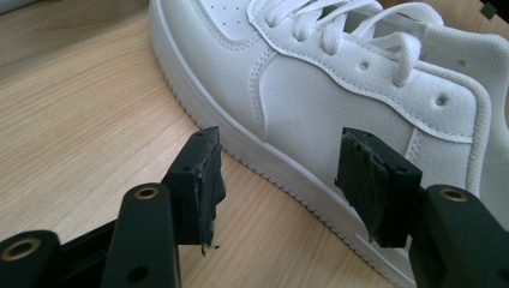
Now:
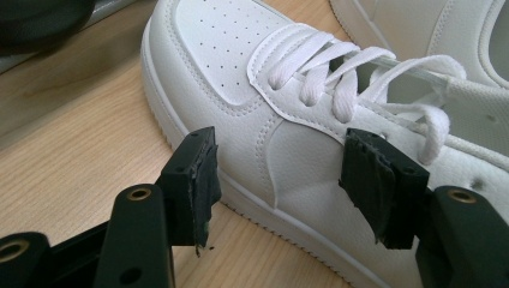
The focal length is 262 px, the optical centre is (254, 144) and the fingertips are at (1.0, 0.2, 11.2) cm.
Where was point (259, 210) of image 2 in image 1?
[250, 146]
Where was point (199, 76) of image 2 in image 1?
[204, 14]
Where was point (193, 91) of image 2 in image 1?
[197, 28]
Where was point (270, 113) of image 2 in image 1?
[266, 48]
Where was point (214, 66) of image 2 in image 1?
[217, 7]
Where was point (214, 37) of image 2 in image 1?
out of view
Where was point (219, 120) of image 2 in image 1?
[219, 54]
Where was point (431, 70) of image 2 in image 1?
[412, 18]
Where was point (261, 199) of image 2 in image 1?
[251, 132]
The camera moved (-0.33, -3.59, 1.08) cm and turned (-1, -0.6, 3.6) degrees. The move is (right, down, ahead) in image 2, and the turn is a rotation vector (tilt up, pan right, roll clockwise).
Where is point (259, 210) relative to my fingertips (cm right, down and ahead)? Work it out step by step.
Same point in image 1: (250, 146)
Lens distortion: small
Corrected for the turn = (250, 146) rotated by (1, 0.6, -3.6) degrees = (253, 142)
Shift in y = 142 − 210 = -68 px
Pixels from centre = 142 − 144 = -2 px
Depth = (focal length × move down − pixels from centre × move ahead) / shift = (262 × (-3.59) − (-2) × 1.08) / (-68) = (-940.58 − (-2.16)) / (-68) = -938.42 / (-68) = 13.8 cm
Right of the camera = (x − centre x) × depth / focal length = (259 − 254) × 13.8 / 262 = 0.3 cm
Down from the camera = (y − centre y) × depth / focal length = (210 − 144) × 13.8 / 262 = 3.5 cm
From the fingertips = (right, down, depth) − fingertips = (0.3, 3.5, 13.8) − (1.0, 0.2, 11.2) = (-0.7, 3.3, 2.6) cm
Between the fingers? no
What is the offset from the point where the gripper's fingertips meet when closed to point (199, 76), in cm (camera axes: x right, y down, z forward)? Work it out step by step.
Same point in image 1: (204, 14)
Lens distortion: small
Corrected for the turn = (204, 14) rotated by (1, 0.6, -3.6) degrees = (198, 12)
Shift in y = 12 − 76 = -64 px
Pixels from centre = 12 − 144 = -132 px
Depth = (focal length × move down − pixels from centre × move ahead) / shift = (262 × (-3.59) − (-132) × 1.08) / (-64) = (-940.58 − (-142.56)) / (-64) = -798.02 / (-64) = 12.5 cm
Right of the camera = (x − centre x) × depth / focal length = (199 − 254) × 12.5 / 262 = -2.6 cm
Down from the camera = (y − centre y) × depth / focal length = (76 − 144) × 12.5 / 262 = -3.2 cm
From the fingertips = (right, down, depth) − fingertips = (-2.6, -3.2, 12.5) − (1.0, 0.2, 11.2) = (-3.6, -3.4, 1.3) cm
Between the fingers? no
